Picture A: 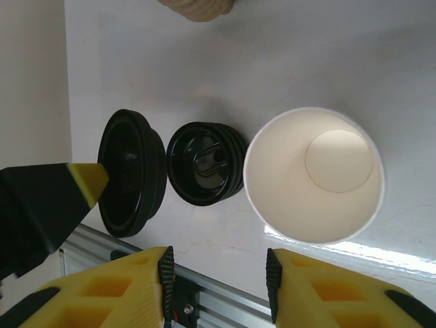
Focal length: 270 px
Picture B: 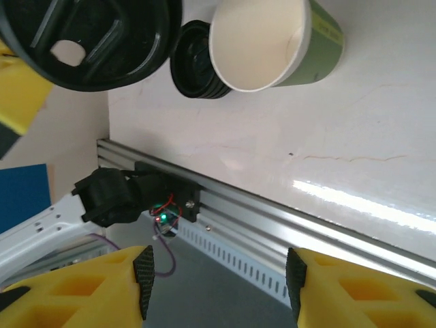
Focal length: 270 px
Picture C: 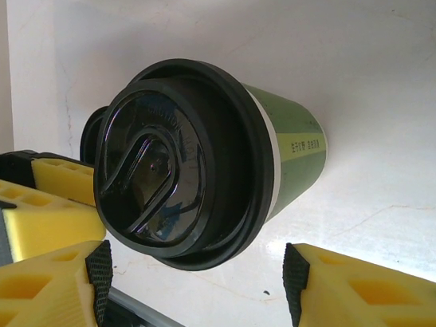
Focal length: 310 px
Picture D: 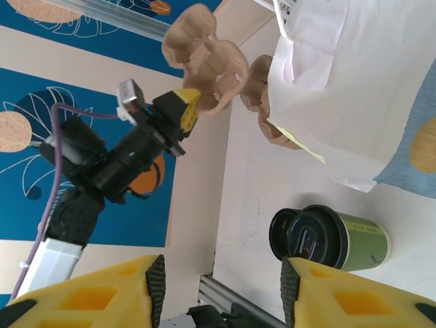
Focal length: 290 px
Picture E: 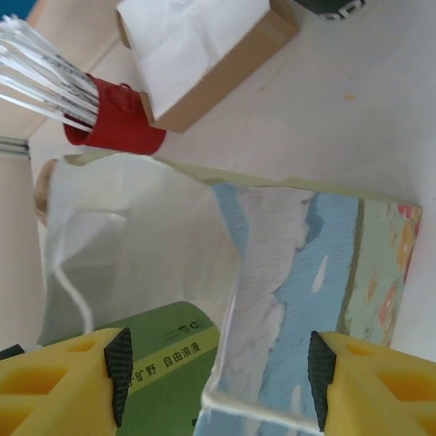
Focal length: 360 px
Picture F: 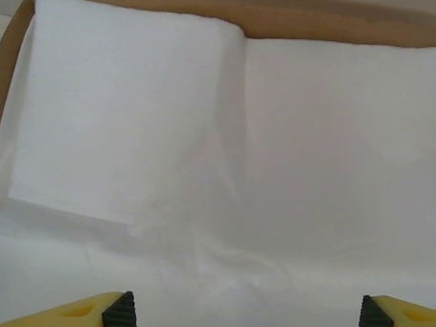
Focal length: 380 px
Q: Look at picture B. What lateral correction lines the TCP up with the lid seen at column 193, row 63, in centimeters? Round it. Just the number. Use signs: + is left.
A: +3
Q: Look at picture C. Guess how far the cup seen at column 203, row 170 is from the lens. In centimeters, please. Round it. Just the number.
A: 11
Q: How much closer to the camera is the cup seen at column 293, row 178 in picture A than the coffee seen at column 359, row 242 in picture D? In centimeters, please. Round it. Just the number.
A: 10
